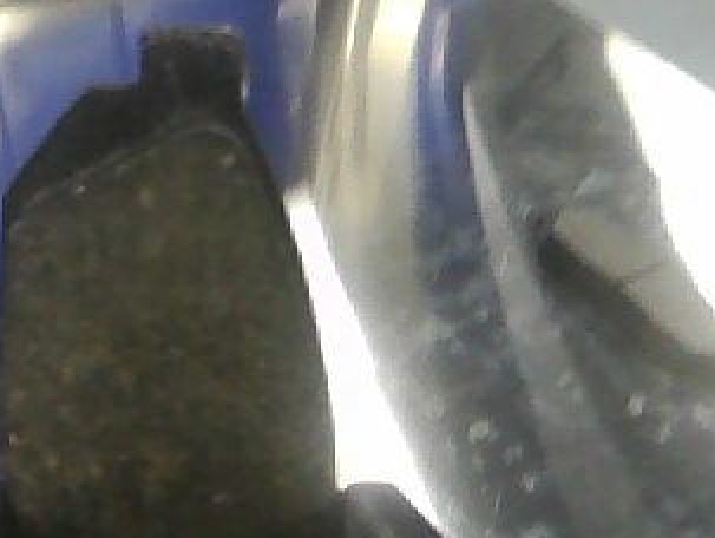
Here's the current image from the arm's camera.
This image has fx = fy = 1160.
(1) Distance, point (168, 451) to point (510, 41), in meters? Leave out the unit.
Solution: 0.616
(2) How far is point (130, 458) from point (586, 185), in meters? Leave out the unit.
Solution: 0.507
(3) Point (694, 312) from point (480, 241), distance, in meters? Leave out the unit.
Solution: 0.093
